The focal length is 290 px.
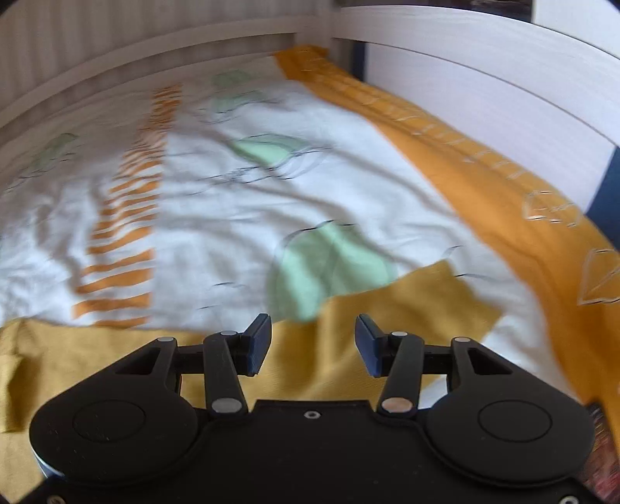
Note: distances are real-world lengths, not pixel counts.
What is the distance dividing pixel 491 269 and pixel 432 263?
0.058 meters

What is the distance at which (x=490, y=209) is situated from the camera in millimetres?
263

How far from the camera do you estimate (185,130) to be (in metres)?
0.487

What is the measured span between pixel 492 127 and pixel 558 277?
0.959 ft

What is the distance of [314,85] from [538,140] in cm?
51.6

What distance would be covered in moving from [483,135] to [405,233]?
297 millimetres

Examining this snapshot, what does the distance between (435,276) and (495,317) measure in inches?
2.61

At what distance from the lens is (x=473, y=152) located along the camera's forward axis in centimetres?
35.5

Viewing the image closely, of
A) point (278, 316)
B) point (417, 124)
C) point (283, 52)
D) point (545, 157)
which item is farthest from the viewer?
point (283, 52)

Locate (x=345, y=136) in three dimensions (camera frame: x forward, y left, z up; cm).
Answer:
(39.9, -4.6, 17.1)

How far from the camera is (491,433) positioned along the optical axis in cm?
4.1

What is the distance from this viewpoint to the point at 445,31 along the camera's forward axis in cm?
37.6

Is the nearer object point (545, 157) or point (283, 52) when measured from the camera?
point (545, 157)

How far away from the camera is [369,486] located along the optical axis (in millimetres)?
36

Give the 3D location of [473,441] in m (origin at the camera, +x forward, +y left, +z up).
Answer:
(0.041, -0.031, -0.036)

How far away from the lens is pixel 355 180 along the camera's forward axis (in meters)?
0.330

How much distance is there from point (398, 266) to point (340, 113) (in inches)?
11.86

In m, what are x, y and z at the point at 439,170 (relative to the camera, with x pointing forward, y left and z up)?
(0.312, -0.150, 0.097)

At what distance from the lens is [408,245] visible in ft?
0.886

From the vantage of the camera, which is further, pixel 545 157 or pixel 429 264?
pixel 545 157

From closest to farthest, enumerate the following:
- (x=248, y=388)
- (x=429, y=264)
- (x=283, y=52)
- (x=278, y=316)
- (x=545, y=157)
1. (x=248, y=388)
2. (x=278, y=316)
3. (x=429, y=264)
4. (x=545, y=157)
5. (x=283, y=52)

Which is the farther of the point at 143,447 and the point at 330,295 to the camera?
the point at 330,295

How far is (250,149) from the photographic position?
1.329 ft
